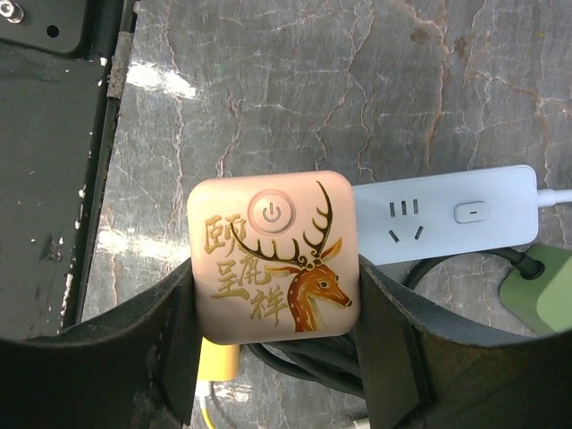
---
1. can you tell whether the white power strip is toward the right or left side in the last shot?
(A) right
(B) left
A
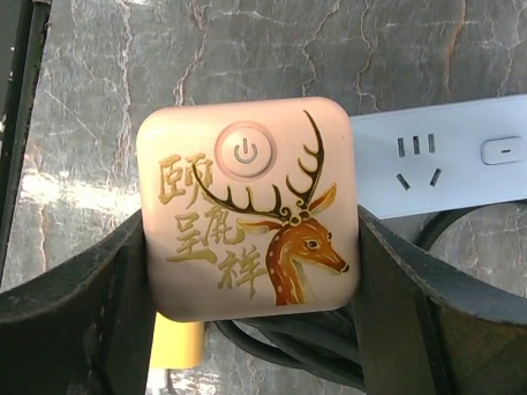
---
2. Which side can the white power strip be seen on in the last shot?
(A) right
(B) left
A
